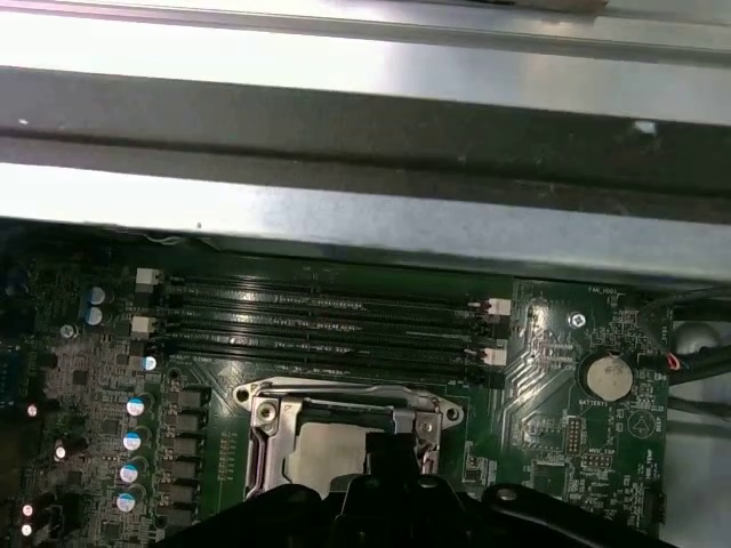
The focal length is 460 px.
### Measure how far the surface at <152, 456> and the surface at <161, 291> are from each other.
About 7.4 cm

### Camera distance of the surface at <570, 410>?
About 20.1 cm

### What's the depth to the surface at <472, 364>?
About 19.7 cm

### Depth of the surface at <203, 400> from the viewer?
About 19.9 cm

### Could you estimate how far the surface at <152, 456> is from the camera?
About 20.1 cm

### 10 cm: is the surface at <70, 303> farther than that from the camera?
Yes

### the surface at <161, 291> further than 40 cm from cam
No

